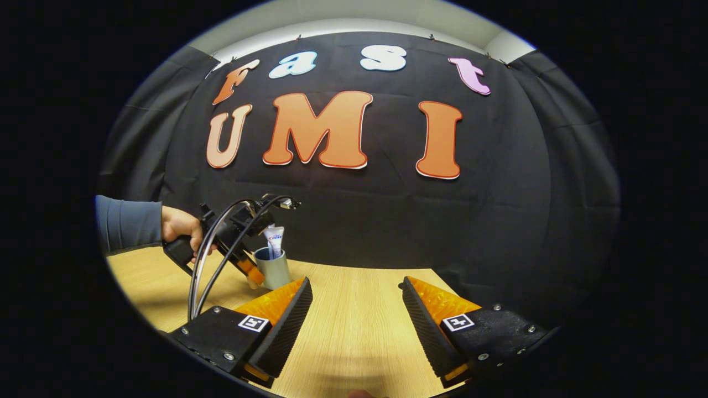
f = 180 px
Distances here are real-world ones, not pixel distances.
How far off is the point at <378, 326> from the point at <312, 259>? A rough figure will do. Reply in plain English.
The straight-line distance between the point at <312, 259> and the point at <378, 326> is 39 centimeters.
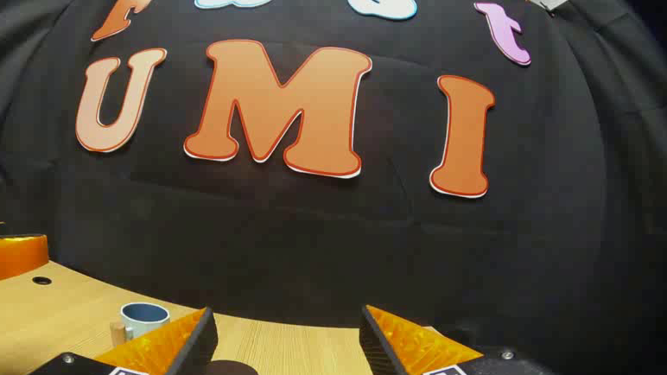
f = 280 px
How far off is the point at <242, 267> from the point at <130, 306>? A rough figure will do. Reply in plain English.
The straight-line distance between the point at <130, 306> and the point at <242, 267> is 27 centimeters.
